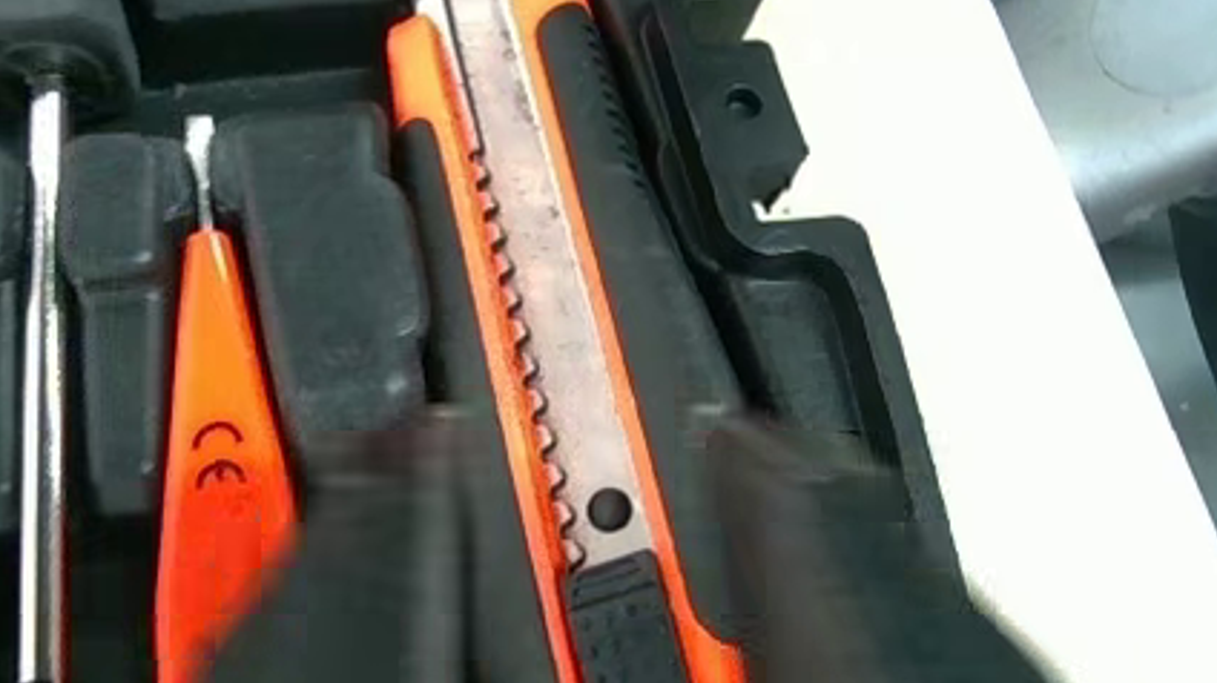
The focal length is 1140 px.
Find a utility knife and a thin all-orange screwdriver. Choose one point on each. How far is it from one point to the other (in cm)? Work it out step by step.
Utility knife: at (564, 357), depth ≈ 14.0 cm
Thin all-orange screwdriver: at (222, 472), depth ≈ 12.9 cm
Gap across the image ≈ 4.2 cm
Depth gap = 14.0 - 12.9 = 1.1 cm
Distance = √(gap across the image² + depth gap²) = √(4.2² + 1.1²) = 4.3 cm
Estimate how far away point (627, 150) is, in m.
0.15
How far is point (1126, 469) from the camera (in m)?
0.16
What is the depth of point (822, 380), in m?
0.14
